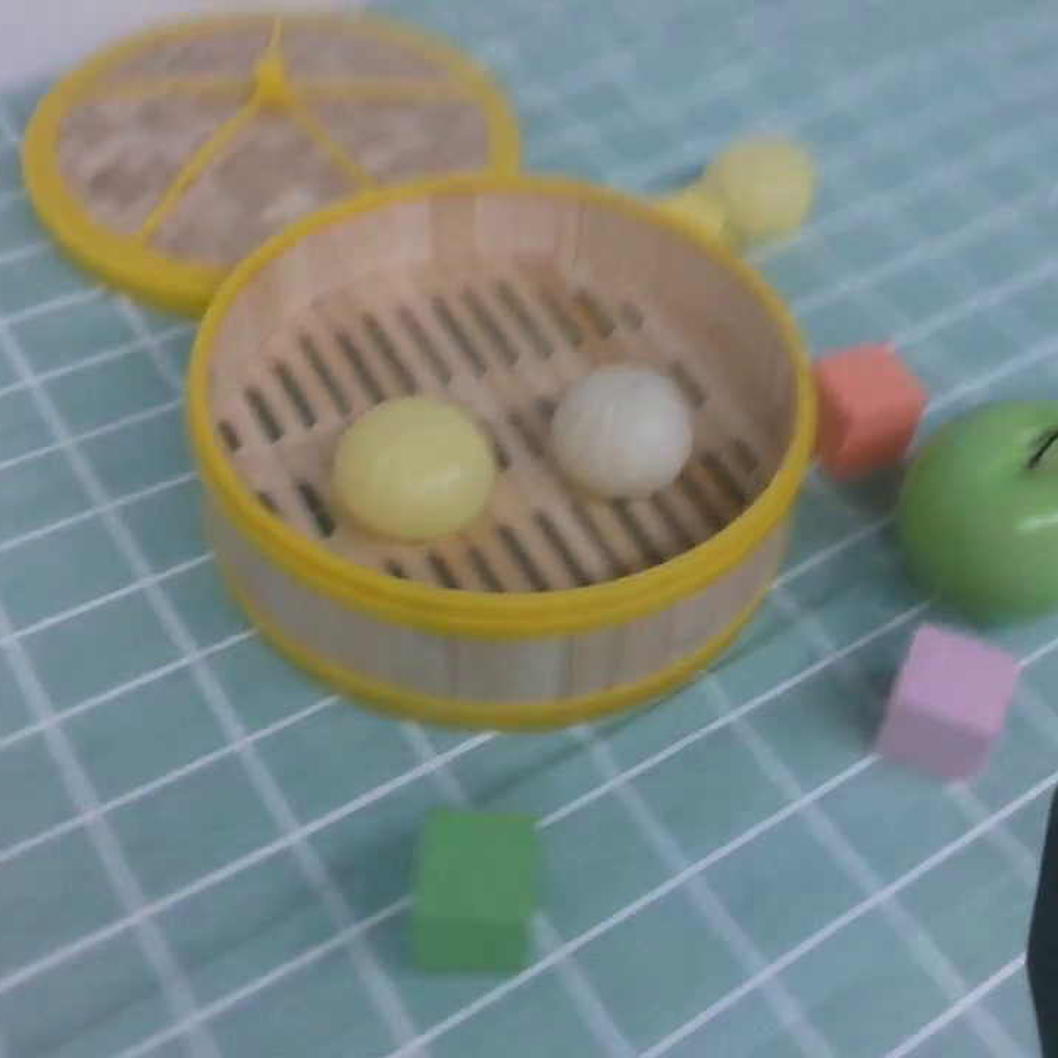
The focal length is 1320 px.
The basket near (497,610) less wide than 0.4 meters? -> Yes.
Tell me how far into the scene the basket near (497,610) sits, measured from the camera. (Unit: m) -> 0.392 meters.
